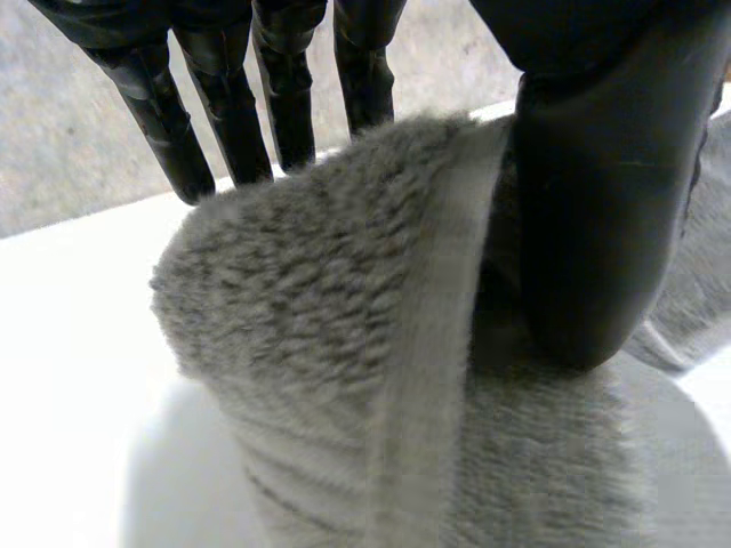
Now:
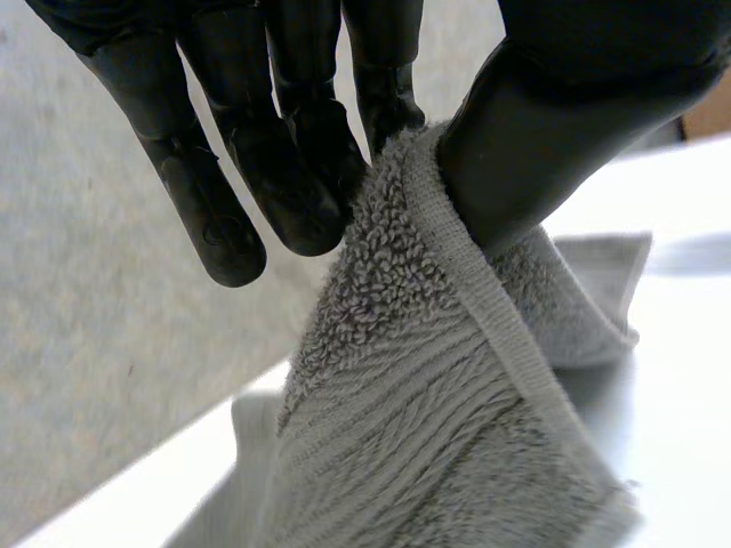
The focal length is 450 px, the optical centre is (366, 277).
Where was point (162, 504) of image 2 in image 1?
[76, 253]
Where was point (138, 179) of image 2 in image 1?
out of view
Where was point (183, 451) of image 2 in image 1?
[110, 222]
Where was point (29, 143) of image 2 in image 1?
out of view
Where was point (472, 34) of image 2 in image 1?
out of view
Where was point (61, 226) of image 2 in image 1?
out of view
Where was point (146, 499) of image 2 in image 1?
[62, 248]
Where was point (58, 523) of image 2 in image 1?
out of view
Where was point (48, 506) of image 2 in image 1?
out of view
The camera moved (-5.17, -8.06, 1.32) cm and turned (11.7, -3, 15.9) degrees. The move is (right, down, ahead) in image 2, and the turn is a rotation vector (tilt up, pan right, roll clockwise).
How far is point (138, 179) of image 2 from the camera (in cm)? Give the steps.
In image 1: out of view, so can't triangulate
Estimated depth: about 55.0 cm
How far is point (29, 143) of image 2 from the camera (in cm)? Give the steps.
In image 1: out of view, so can't triangulate
Estimated depth: about 49.3 cm
